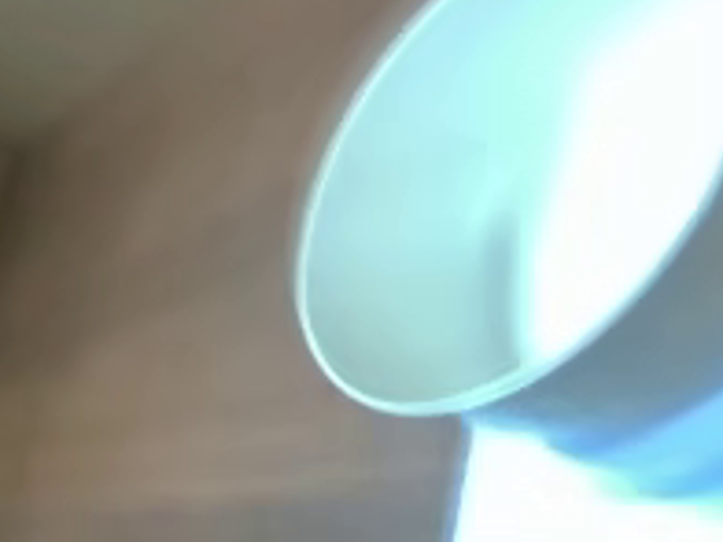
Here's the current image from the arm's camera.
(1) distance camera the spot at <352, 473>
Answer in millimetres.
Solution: 527 mm, roughly.
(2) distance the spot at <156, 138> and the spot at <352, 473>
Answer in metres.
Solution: approx 0.399 m
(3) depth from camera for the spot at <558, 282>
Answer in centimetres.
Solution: Somewhere near 42.9 cm.
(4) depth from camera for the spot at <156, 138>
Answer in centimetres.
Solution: Estimated at 85.3 cm.
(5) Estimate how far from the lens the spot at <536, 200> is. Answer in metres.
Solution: 0.444 m or so.
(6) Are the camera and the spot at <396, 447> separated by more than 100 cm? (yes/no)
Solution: no
